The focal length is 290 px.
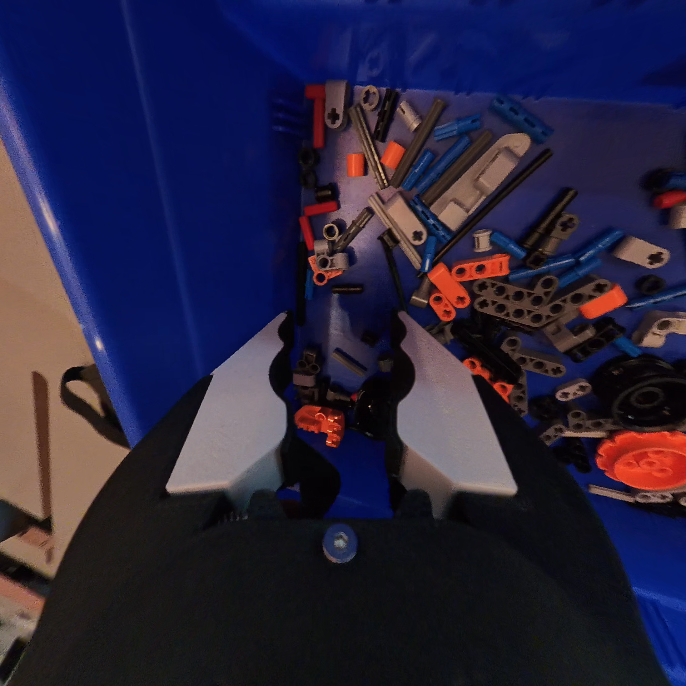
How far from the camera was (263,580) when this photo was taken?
0.045 meters

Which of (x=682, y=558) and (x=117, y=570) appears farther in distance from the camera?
(x=682, y=558)

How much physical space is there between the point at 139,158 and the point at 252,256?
5.1 cm

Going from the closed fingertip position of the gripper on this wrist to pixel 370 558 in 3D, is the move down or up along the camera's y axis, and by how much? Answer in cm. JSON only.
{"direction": "down", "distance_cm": 5.1}

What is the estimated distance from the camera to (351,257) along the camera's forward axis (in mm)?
144

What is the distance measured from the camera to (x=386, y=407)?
0.162 meters

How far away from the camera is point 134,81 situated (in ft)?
0.197

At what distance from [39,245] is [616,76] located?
301 millimetres

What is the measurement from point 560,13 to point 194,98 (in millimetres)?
85

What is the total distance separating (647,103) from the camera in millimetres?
92

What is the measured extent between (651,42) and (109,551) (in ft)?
0.502

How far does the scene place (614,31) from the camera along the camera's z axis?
0.207 ft

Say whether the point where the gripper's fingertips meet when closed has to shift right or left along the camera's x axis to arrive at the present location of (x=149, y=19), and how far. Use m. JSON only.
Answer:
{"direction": "left", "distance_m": 0.040}

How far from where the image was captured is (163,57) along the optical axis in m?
0.064

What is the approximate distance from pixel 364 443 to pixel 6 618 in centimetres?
183.9

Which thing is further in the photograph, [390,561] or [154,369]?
[154,369]

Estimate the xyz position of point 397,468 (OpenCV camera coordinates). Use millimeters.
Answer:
(14, 32, 73)

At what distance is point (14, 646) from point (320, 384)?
5.546 m

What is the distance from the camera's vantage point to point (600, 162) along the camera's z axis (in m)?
0.104

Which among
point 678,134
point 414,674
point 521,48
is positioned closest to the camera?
point 414,674

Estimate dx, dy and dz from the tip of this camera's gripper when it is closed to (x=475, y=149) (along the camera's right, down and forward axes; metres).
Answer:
(0.049, -0.057, -0.044)

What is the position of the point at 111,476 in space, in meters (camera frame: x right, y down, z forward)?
(-0.051, 0.029, 0.063)

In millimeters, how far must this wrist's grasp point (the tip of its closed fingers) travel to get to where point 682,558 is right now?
226

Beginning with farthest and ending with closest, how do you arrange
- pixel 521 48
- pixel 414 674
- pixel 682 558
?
pixel 682 558
pixel 521 48
pixel 414 674

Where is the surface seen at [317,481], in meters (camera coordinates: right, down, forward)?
(-0.013, 0.068, 0.141)

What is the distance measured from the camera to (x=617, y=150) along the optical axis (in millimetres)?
102
